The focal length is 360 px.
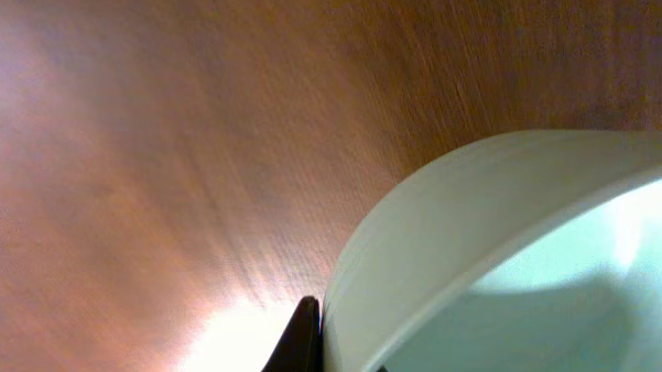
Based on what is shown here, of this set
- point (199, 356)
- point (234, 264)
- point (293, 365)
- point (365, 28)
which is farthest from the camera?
point (199, 356)

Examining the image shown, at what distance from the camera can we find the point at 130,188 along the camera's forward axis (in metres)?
0.14

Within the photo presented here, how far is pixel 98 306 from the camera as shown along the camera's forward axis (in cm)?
16.8

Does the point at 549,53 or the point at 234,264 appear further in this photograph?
the point at 234,264

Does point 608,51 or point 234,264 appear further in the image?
point 234,264

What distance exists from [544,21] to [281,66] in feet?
0.29

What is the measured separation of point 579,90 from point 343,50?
0.08 meters

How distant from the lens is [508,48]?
0.12 m

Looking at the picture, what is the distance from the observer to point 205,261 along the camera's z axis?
0.512 ft

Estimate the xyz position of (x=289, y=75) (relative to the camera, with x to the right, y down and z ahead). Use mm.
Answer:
(-15, -38, 124)

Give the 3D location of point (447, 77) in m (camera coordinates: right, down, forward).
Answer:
(0.040, -0.037, 0.123)

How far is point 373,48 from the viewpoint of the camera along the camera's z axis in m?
0.12

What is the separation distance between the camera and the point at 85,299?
0.548ft

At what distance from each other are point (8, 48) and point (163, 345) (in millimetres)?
142

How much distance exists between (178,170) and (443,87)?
0.10 metres

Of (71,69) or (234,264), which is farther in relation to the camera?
(234,264)

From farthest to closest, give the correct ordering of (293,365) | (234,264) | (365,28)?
(234,264)
(365,28)
(293,365)

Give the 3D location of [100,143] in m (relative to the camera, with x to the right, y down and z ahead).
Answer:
(-0.089, -0.016, 0.136)

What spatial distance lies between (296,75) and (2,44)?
0.10 meters

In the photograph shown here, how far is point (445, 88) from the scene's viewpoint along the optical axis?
0.12 metres

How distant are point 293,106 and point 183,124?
0.04 meters

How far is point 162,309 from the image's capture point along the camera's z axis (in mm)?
168

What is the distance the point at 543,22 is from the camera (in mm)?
115
